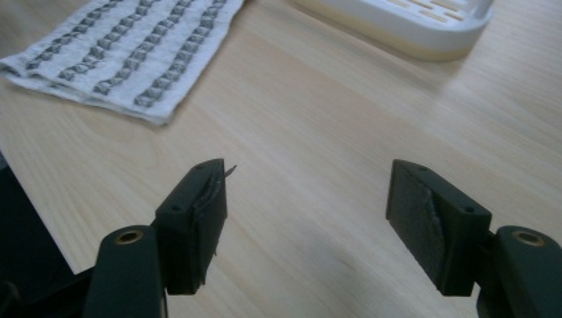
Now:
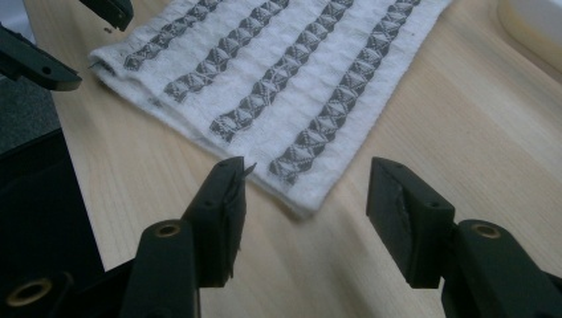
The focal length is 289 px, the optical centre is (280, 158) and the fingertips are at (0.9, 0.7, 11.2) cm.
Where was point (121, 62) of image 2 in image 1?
[23, 66]
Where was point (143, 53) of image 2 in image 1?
[40, 59]
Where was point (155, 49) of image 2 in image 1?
[49, 54]
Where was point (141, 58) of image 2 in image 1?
[38, 61]
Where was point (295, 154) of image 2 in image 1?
[152, 92]
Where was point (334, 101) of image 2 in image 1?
[178, 60]
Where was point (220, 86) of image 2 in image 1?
[100, 68]
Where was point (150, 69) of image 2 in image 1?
[46, 66]
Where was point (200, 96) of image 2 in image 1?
[85, 75]
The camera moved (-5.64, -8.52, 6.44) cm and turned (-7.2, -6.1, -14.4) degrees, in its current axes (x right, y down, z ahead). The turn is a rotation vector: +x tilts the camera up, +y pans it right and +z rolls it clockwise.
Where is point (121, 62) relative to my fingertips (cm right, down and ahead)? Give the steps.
Match in image 1: (23, 66)
Lens distortion: small
Without the rotation = (23, 66) rotated by (7.2, 6.1, 14.4) degrees = (94, -24)
Shift in y = -24 − 62 = -86 px
Pixels from centre = -24 − 158 = -182 px
Depth = (focal length × move down − pixels from centre × move ahead) ÷ shift = (289 × (-8.52) − (-182) × 6.44) ÷ (-86) = (-2462.28 − (-1172.08)) ÷ (-86) = -1290.2 ÷ (-86) = 15.0 cm
Right of the camera = (x − centre x) × depth ÷ focal length = (121 − 280) × 15.0 ÷ 289 = -8.3 cm
Down from the camera = (y − centre y) × depth ÷ focal length = (62 − 158) × 15.0 ÷ 289 = -5.0 cm
Offset = (right, down, depth) − fingertips = (-8.3, -5.0, 15.0) − (0.9, 0.7, 11.2) = (-9.2, -5.7, 3.8) cm
Is that point where the fingertips would close? no
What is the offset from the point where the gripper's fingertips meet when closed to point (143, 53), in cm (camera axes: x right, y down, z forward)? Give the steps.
Match in image 1: (40, 59)
Lens distortion: small
Without the rotation = (40, 59) rotated by (7.2, 6.1, 14.4) degrees = (110, -28)
Shift in y = -28 − 53 = -81 px
Pixels from centre = -28 − 158 = -186 px
Depth = (focal length × move down − pixels from centre × move ahead) ÷ shift = (289 × (-8.52) − (-186) × 6.44) ÷ (-81) = (-2462.28 − (-1197.84)) ÷ (-81) = -1264.44 ÷ (-81) = 15.6 cm
Right of the camera = (x − centre x) × depth ÷ focal length = (143 − 280) × 15.6 ÷ 289 = -7.4 cm
Down from the camera = (y − centre y) × depth ÷ focal length = (53 − 158) × 15.6 ÷ 289 = -5.7 cm
Offset = (right, down, depth) − fingertips = (-7.4, -5.7, 15.6) − (0.9, 0.7, 11.2) = (-8.3, -6.4, 4.4) cm
Is that point where the fingertips would close? no
